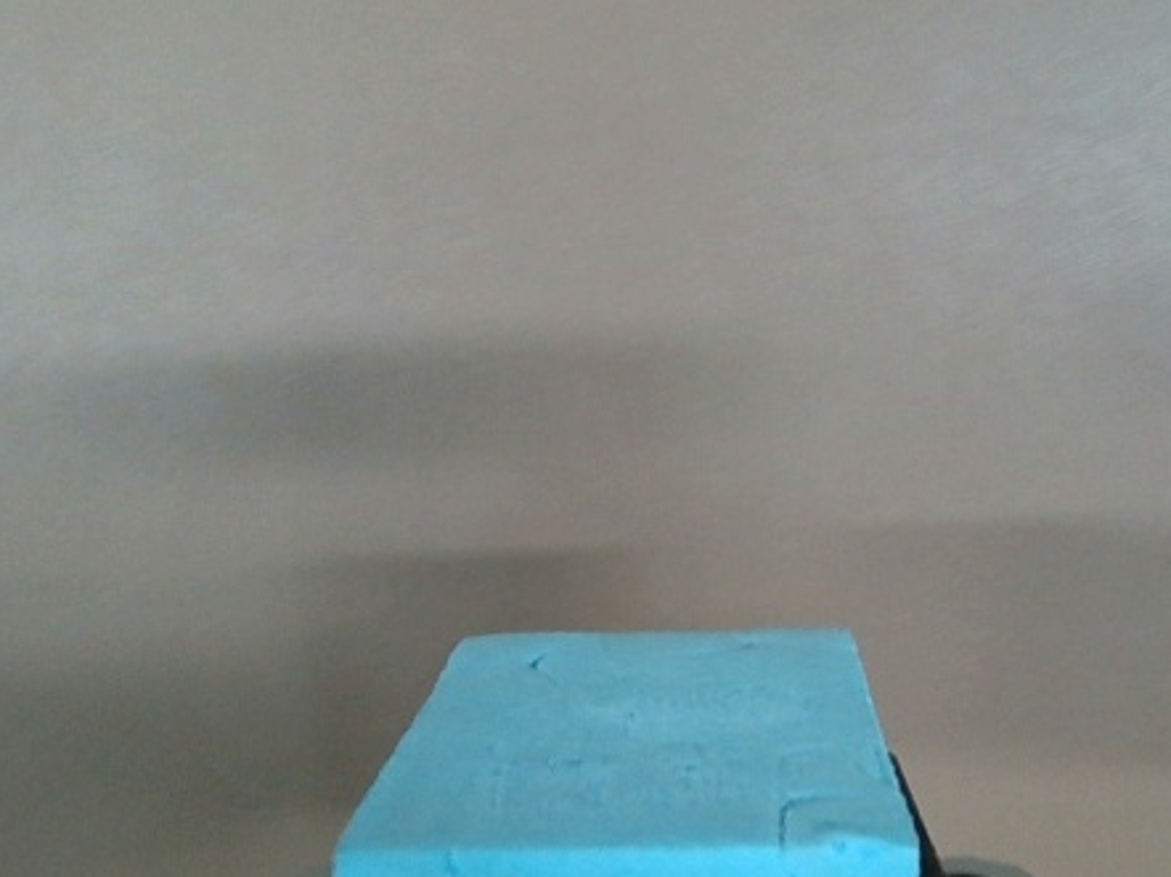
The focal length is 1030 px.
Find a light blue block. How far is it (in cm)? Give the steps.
Pixel: (631, 841)
Edge pixels: (343, 841), (915, 841)
Apparent size = 915 - 343 = 572 px
True size: about 6.2 cm
Depth = focal length * true size / apparent size = 1030 * 6.2 / 572 = 11.2 cm
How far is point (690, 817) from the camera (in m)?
0.112
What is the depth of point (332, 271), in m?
0.268
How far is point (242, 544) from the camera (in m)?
0.279
